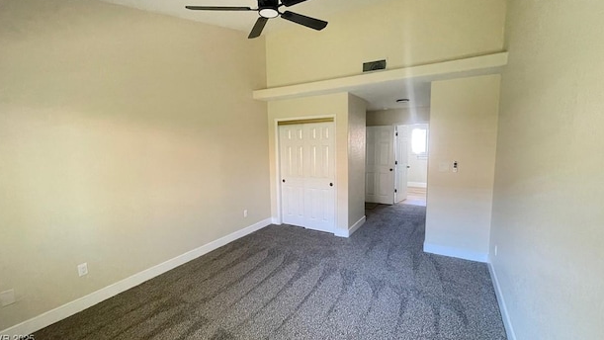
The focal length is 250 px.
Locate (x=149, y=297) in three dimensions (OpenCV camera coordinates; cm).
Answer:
(-161, 136, 267)

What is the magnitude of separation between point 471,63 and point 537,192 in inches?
73.5

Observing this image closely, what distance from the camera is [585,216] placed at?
1.05 meters

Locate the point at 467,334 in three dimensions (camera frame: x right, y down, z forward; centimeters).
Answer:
(137, 136, 206)

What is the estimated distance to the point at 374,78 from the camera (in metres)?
3.41

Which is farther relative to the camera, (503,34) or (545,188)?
(503,34)

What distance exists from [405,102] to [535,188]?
375 cm

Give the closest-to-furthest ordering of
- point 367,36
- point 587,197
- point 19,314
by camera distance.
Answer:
point 587,197
point 19,314
point 367,36

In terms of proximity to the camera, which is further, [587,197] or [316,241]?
[316,241]

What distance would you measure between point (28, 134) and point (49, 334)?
172 centimetres

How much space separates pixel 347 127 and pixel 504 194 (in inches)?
87.6

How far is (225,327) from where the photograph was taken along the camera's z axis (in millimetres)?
2223

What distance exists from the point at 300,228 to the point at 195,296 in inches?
91.2

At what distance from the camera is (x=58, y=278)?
7.77 feet

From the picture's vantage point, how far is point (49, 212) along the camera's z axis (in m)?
2.29

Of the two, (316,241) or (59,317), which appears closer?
(59,317)

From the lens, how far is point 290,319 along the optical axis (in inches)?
90.1

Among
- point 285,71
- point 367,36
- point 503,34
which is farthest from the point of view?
point 285,71

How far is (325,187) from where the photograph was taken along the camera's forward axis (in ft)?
14.7

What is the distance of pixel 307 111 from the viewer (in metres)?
4.35

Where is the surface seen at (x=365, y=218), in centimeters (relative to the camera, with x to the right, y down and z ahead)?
(130, 100, 513)

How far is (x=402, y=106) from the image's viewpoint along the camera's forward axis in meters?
5.68

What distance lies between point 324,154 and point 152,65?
276 centimetres
